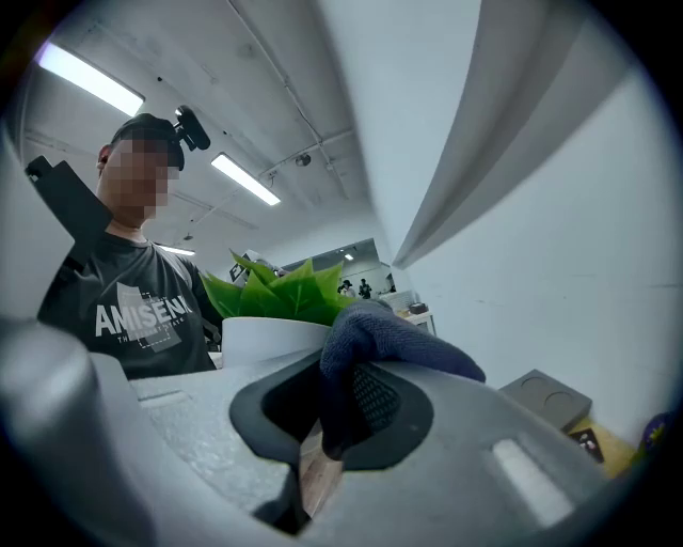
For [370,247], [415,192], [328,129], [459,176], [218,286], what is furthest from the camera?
[370,247]

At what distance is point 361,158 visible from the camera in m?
1.98

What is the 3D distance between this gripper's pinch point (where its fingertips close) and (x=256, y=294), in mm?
69

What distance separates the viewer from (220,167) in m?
1.37

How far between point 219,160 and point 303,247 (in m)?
2.20

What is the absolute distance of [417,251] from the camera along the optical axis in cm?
144.0

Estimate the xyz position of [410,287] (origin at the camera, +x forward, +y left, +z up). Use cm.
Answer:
(233.0, -109.4, -26.7)

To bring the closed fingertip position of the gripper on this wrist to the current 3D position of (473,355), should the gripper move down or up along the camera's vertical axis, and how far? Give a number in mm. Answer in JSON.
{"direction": "down", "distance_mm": 443}

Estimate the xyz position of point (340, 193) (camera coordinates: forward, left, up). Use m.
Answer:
(3.106, -0.052, 1.556)

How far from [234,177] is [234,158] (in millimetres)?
476

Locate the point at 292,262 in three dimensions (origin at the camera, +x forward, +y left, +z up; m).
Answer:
(3.353, 0.965, 0.172)

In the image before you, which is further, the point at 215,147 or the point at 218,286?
the point at 215,147

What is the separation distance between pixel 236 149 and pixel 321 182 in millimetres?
1482

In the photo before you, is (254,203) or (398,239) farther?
(254,203)

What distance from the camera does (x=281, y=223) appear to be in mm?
3523

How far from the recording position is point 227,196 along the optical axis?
2.39m

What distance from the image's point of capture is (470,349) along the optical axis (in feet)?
2.47

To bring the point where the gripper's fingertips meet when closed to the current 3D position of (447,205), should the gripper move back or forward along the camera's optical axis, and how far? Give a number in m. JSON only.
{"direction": "forward", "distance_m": 0.562}

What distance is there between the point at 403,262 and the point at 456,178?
6.197ft

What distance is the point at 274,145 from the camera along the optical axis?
1.74 metres

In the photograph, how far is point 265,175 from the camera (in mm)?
2037

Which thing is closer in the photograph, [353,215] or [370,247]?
[353,215]

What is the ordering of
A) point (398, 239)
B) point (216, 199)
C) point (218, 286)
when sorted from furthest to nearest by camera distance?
point (216, 199) → point (398, 239) → point (218, 286)

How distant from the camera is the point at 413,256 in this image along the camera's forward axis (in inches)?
65.63

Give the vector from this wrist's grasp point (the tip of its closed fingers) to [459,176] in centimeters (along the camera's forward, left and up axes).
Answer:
(34.9, -44.5, 39.2)

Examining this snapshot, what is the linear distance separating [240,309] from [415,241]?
4.734 feet

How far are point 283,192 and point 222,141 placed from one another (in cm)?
137.4
